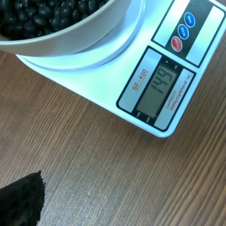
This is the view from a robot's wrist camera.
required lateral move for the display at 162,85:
right
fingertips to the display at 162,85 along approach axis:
122 millimetres
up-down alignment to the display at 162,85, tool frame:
9 millimetres up
